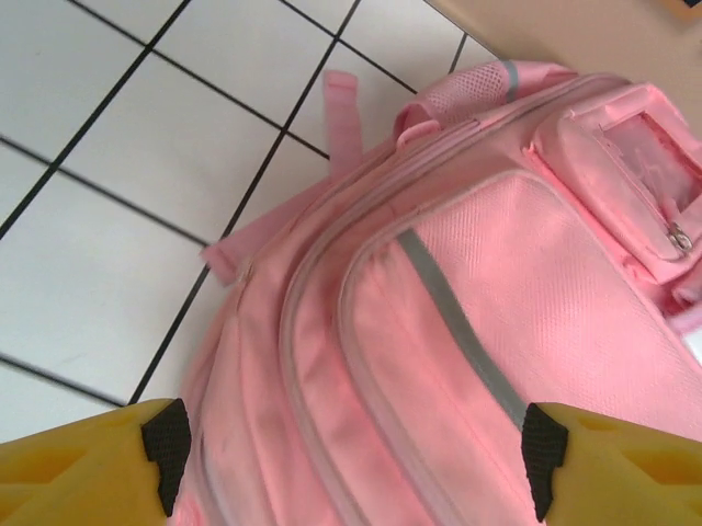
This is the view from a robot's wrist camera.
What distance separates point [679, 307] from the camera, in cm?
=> Close to 23.0 cm.
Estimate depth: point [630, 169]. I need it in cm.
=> Around 25.5 cm.
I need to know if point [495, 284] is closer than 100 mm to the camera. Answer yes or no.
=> no
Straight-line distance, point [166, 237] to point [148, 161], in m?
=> About 0.049 m.
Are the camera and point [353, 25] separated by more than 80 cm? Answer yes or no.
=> no
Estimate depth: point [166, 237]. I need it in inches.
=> It's roughly 10.1 in from the lens.
